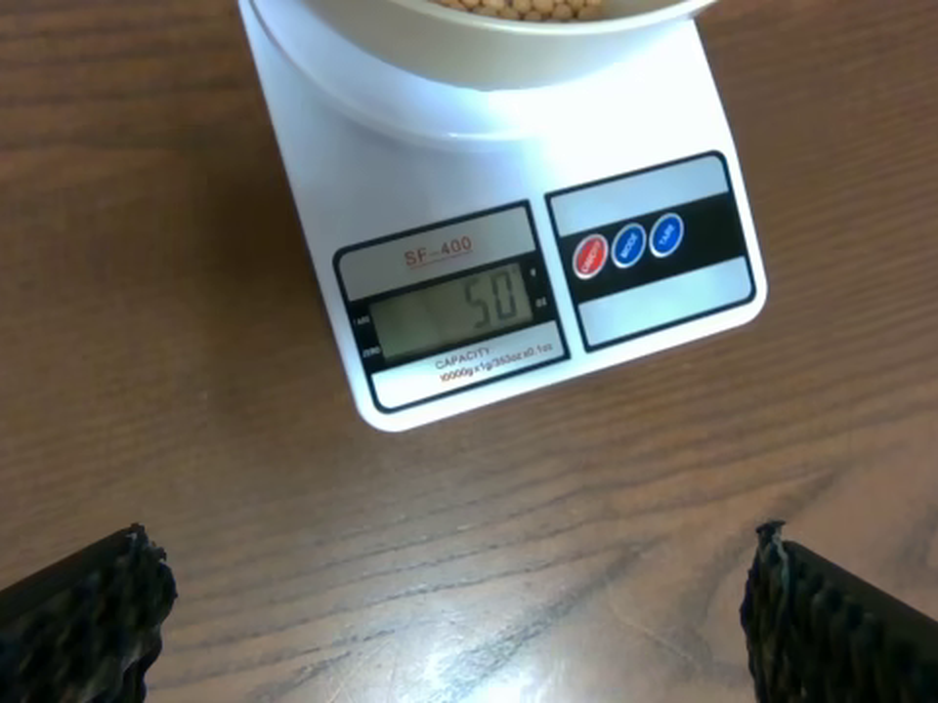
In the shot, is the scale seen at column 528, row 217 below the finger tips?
no
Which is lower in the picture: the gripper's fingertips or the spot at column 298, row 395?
the gripper's fingertips
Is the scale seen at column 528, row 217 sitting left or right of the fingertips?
right
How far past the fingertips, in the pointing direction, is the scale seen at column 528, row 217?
138 millimetres
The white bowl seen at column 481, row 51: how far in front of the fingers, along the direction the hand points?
85 millimetres
